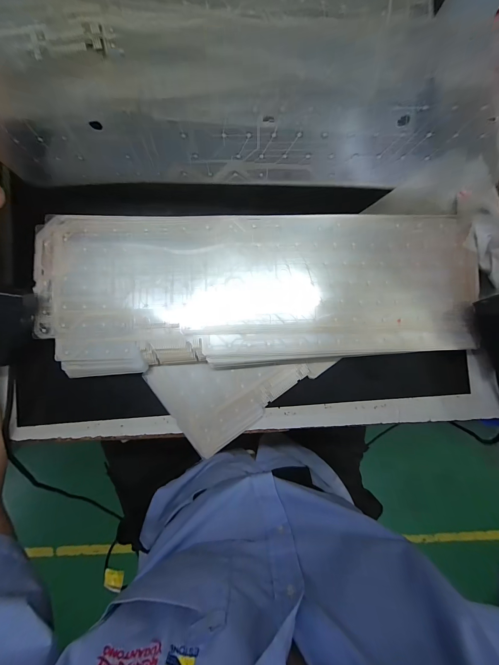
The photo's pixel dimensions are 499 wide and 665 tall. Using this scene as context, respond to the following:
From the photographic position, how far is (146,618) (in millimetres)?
196

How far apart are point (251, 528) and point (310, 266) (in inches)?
12.66

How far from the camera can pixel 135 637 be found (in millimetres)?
186

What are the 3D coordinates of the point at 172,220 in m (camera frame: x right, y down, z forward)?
(-0.077, -0.112, 0.269)

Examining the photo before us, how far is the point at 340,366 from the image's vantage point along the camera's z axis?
28.3cm

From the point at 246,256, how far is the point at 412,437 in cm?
57.3

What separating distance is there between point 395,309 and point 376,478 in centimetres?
53.7

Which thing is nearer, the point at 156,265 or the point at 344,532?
the point at 156,265

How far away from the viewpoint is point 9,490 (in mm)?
448

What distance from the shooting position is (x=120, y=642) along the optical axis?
0.182 metres

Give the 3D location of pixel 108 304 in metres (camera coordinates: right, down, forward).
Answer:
(-0.138, -0.028, 0.263)

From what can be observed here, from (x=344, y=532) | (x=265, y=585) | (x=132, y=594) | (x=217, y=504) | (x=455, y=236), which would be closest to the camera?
(x=132, y=594)

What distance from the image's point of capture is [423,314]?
0.268 meters

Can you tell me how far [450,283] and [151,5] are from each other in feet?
1.223

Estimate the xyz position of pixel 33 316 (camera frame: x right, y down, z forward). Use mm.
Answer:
(-202, -15, 251)

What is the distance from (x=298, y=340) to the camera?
258mm

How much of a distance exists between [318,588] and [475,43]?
58.9 cm

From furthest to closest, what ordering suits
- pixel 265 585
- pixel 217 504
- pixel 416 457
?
1. pixel 416 457
2. pixel 217 504
3. pixel 265 585

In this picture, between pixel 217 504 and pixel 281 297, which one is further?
pixel 217 504

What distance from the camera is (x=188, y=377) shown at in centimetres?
27.8

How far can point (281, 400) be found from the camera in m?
0.284

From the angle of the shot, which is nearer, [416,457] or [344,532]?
[344,532]

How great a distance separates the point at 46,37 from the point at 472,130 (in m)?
0.425
